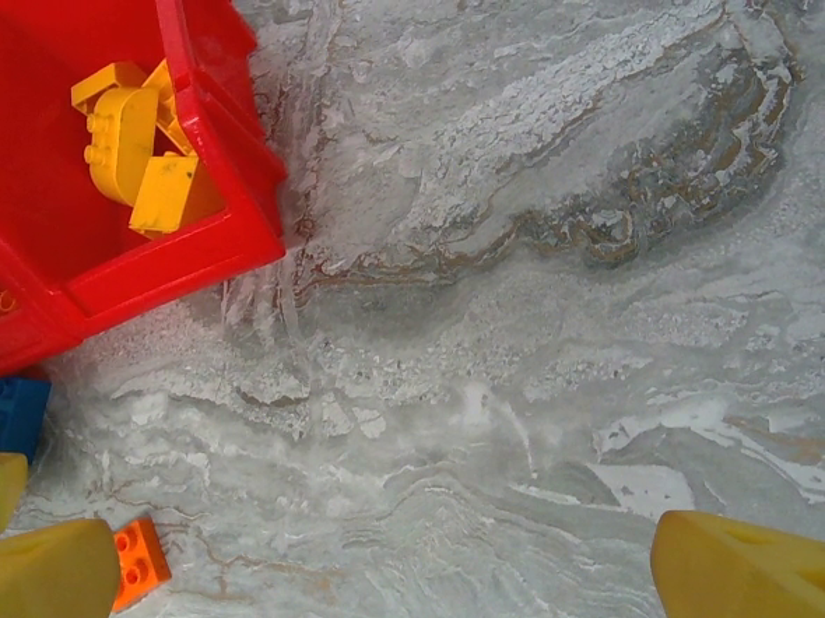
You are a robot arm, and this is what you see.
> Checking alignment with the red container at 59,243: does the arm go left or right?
left
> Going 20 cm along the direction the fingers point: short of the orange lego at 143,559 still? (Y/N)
N
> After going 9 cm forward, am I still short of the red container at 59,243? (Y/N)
Y
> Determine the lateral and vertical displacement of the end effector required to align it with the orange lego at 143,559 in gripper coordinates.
left 11.1 cm and down 13.1 cm
